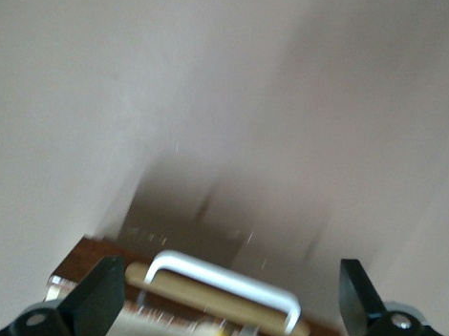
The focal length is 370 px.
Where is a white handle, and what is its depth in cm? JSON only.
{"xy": [264, 294], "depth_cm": 38.9}
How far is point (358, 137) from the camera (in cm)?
50.2
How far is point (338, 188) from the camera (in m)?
0.521
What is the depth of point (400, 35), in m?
0.468
